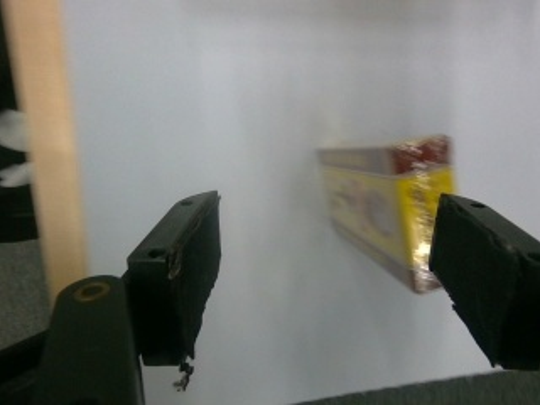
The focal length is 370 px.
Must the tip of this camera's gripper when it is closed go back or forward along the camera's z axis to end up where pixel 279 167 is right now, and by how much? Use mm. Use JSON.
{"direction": "forward", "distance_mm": 139}

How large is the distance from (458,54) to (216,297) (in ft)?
0.80

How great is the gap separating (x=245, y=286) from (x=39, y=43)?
0.21m

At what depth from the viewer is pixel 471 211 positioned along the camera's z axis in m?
0.08

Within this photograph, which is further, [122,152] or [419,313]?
[419,313]

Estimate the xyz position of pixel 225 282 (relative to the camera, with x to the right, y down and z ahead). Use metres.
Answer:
(-0.031, 0.056, 0.259)

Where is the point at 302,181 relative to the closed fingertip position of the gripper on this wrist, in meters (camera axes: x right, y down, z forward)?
(0.008, -0.021, 0.142)

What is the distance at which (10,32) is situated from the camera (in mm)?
240

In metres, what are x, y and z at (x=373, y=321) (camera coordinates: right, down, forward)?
(0.080, 0.091, 0.277)

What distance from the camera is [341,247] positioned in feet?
0.87

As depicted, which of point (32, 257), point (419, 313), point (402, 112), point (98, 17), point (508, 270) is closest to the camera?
point (508, 270)

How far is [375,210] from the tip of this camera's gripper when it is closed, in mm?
64

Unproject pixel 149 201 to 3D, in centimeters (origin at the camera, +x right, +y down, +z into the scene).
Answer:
(-7.9, 0.0, 24.5)

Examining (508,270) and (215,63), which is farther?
(215,63)

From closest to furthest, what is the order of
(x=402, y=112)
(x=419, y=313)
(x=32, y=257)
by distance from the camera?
(x=402, y=112), (x=419, y=313), (x=32, y=257)

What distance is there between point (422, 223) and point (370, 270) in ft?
0.46

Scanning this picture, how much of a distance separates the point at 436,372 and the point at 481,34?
26.1cm

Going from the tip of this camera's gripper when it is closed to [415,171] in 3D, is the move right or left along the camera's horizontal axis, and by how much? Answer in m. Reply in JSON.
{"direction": "right", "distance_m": 0.039}

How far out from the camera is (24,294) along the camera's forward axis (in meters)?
0.83

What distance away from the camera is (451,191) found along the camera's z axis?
136 millimetres

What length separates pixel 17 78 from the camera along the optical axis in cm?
24.4

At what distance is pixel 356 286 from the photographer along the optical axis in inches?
10.66

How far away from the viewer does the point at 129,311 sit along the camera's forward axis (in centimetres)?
6.4

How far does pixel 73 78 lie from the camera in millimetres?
230

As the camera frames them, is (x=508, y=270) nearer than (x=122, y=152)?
Yes

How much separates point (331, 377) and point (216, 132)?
0.20m

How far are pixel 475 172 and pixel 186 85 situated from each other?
216 millimetres
